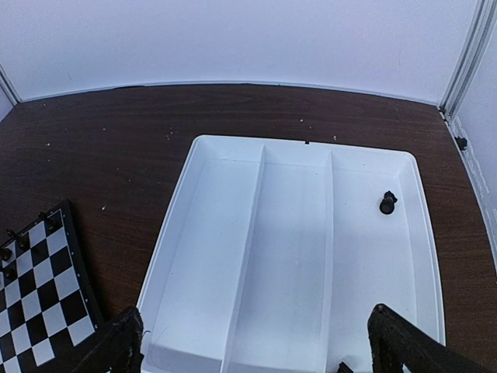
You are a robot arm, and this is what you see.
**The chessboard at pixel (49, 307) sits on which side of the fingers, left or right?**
left

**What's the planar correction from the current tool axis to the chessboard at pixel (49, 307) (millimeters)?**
230 left; 124 down

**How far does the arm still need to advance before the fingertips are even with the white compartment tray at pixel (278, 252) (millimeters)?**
149

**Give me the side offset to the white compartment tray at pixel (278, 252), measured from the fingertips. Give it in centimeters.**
2.4 right

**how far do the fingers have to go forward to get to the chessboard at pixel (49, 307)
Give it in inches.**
3.0

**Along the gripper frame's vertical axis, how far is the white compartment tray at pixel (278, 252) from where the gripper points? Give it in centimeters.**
8.2 down

